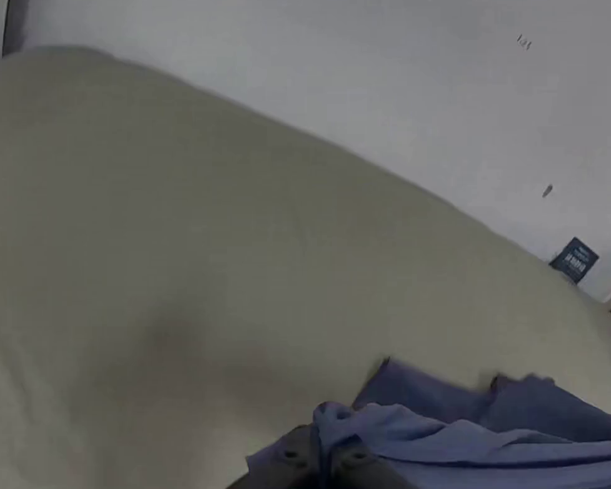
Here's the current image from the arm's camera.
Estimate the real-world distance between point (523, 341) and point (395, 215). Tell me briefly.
Straight line: 34.1 centimeters.
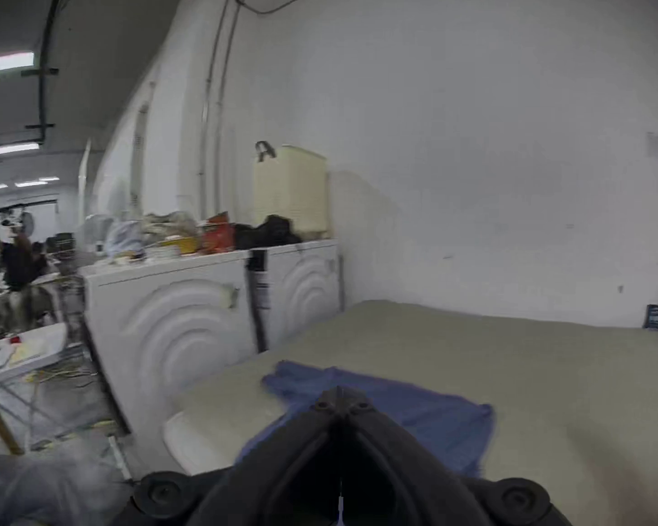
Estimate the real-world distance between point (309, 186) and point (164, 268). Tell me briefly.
Straight line: 87.1 centimeters.
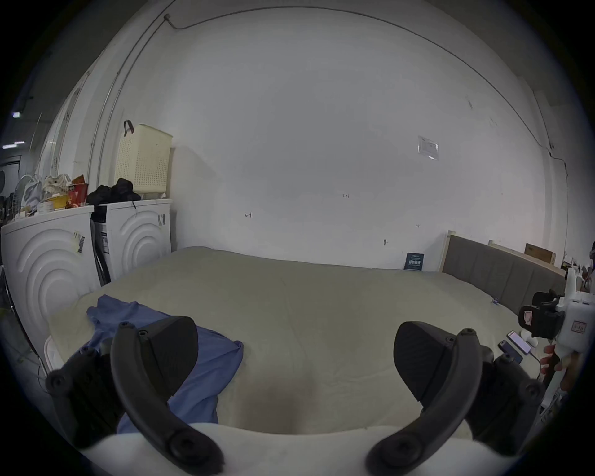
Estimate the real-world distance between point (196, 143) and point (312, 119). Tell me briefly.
Straight line: 87.6 centimeters.
